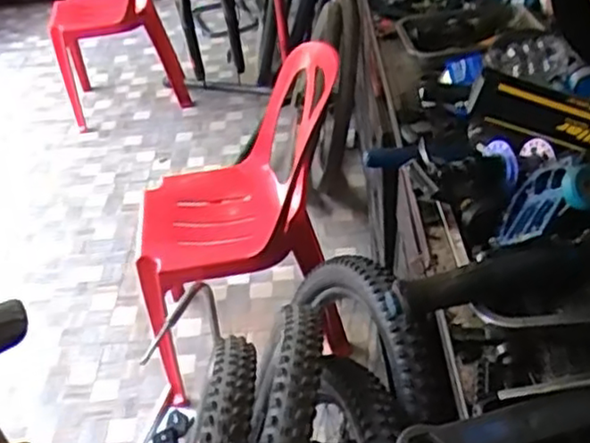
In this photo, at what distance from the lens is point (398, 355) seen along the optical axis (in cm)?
100.3

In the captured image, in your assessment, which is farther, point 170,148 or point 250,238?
point 170,148

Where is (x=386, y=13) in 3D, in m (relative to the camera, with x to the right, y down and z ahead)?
(0.189, -0.431, 1.449)

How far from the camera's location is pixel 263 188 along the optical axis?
1815mm

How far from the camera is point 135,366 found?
1.896m

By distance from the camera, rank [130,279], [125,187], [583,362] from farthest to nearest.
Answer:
[125,187]
[130,279]
[583,362]

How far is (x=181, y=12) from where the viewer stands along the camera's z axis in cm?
192.9

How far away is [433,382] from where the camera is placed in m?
0.953

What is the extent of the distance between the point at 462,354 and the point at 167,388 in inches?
48.18

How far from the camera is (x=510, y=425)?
602 millimetres

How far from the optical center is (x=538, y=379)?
0.649m

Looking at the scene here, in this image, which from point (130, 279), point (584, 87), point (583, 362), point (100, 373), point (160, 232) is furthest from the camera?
point (130, 279)

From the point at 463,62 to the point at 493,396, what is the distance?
56.7 cm

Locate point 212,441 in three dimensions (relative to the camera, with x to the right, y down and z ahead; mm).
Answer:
(-100, 268, 856)

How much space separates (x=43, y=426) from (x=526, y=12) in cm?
151.1

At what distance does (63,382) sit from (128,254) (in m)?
0.514

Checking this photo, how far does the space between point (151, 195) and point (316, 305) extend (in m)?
0.633

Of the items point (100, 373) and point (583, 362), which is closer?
point (583, 362)

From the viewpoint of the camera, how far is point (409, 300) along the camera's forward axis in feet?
2.087

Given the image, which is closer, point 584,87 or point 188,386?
point 584,87

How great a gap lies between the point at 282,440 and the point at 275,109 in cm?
111.8

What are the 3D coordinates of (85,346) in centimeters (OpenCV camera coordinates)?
(-59.2, 35.4, 200.1)

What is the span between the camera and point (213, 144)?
8.944 ft
